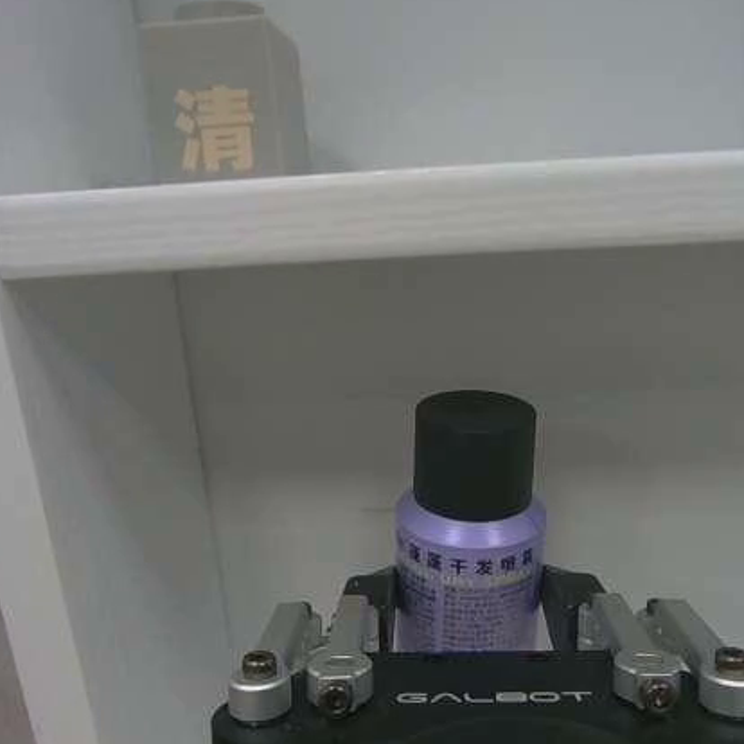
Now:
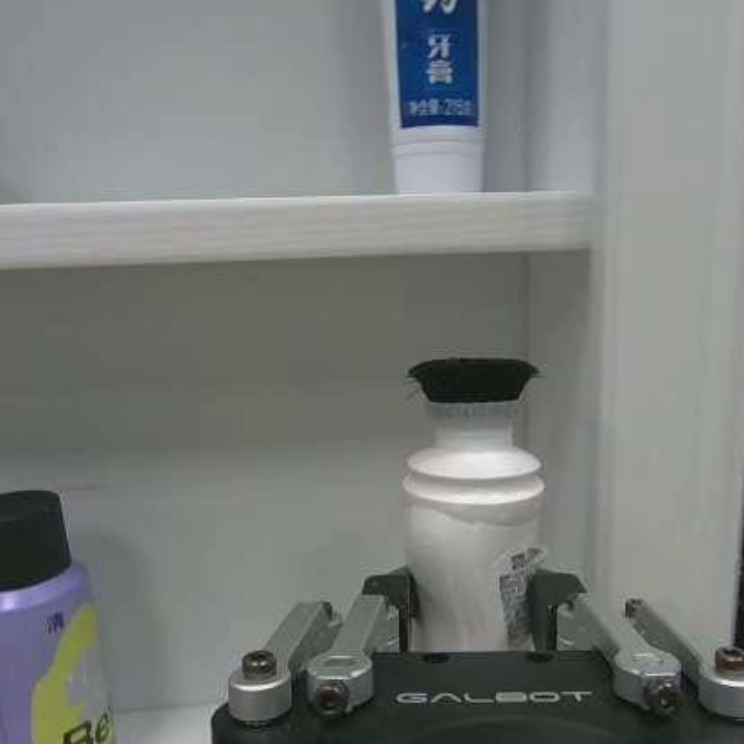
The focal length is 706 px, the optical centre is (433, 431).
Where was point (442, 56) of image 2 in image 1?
out of view
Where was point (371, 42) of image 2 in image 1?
out of view
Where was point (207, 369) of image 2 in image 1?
[546, 373]
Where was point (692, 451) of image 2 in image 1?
out of view
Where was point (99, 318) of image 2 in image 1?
[423, 311]
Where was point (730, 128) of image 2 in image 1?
out of view
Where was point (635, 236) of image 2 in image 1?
out of view
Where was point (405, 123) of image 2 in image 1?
out of view
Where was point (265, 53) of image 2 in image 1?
out of view
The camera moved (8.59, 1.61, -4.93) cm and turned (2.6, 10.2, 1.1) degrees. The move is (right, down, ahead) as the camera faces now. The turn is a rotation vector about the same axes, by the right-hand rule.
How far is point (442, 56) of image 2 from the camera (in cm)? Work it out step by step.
In image 1: out of view, so can't triangulate
Estimated depth ≈ 22.3 cm
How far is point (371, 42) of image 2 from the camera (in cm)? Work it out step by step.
In image 1: out of view, so can't triangulate
Estimated depth ≈ 25.7 cm
